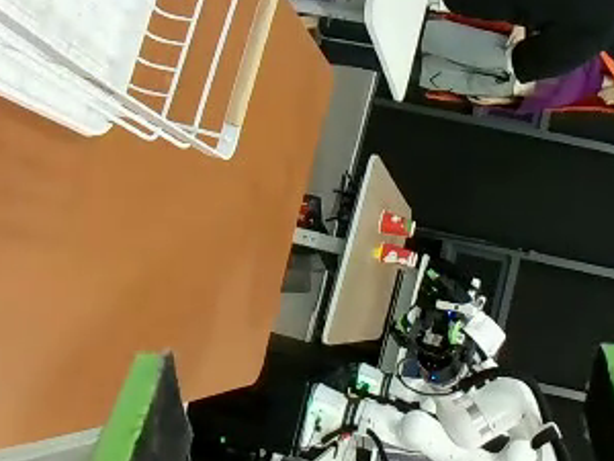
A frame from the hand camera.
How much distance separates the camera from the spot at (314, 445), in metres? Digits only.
2.166

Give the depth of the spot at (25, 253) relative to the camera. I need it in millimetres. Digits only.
588

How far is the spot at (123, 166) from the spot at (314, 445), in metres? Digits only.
1.623

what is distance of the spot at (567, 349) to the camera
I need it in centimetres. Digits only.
422.8

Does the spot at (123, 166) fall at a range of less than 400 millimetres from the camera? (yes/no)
No

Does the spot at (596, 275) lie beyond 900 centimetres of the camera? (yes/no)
No

